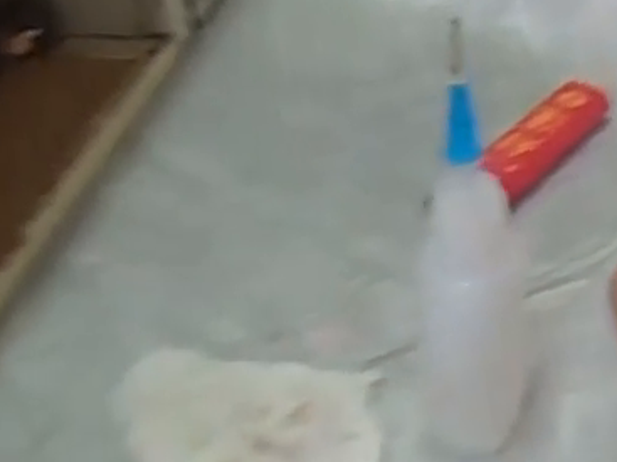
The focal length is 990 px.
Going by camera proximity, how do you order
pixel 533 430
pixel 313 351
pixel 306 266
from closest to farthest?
pixel 533 430
pixel 313 351
pixel 306 266

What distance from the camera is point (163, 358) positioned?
261 millimetres

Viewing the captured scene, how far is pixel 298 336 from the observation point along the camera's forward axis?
0.26 meters

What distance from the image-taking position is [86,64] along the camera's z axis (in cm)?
37.9

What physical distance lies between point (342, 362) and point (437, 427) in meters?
0.03

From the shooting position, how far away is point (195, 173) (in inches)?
13.26

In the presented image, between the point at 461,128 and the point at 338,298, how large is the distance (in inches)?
3.75

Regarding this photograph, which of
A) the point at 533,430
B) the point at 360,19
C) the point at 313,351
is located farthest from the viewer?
the point at 360,19

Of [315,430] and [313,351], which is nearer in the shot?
[315,430]

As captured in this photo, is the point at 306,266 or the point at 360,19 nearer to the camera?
the point at 306,266

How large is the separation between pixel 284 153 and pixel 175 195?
39 mm

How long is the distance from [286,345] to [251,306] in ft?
0.06

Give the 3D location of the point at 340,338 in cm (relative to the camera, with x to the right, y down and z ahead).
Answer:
(0.8, 2.9, 26.3)

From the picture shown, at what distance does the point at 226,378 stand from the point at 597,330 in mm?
96

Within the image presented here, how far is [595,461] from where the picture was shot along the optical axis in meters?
0.22

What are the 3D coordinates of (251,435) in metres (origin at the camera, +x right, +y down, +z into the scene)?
(-0.014, 0.048, 0.235)

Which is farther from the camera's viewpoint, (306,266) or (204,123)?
(204,123)

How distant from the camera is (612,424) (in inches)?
9.13

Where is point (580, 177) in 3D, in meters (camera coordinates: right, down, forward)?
(0.085, -0.017, 0.307)

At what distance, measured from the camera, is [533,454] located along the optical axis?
0.23m

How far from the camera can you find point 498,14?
395mm

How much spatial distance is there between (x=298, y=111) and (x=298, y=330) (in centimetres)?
10.8

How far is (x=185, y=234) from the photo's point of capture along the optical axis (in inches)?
11.91
